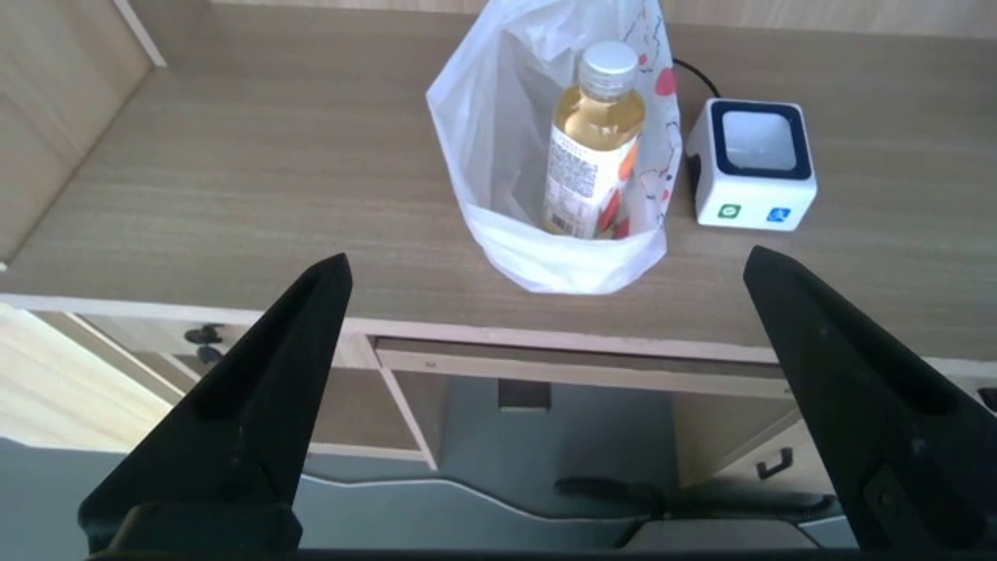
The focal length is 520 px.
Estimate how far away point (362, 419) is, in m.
0.971
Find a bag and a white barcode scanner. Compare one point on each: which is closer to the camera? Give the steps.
Bag: pixel (507, 75), depth ~ 53.4 cm
White barcode scanner: pixel (753, 176), depth ~ 44.5 cm
Depths: 44.5 < 53.4
Closer to the camera: white barcode scanner
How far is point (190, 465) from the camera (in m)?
0.075
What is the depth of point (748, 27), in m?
0.660
